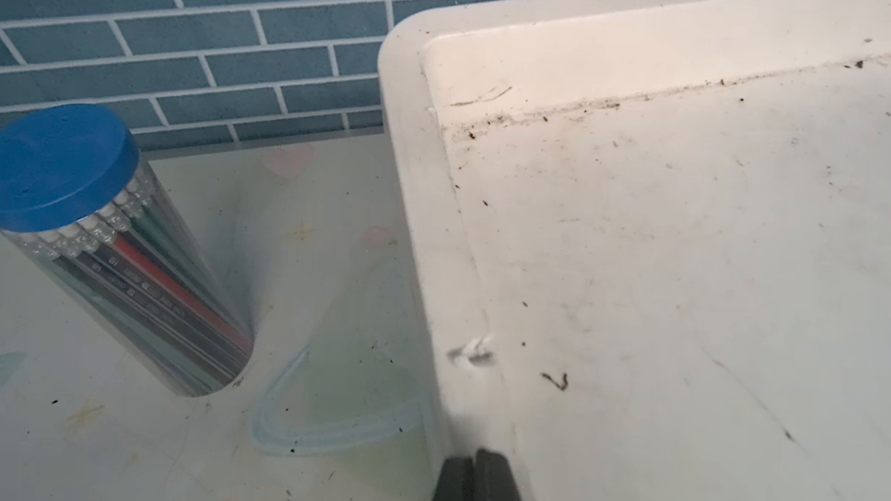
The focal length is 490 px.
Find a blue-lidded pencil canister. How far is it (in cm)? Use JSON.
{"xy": [58, 178], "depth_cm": 22.5}
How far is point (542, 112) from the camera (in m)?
0.184
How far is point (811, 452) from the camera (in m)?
0.114
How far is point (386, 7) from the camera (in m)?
0.468
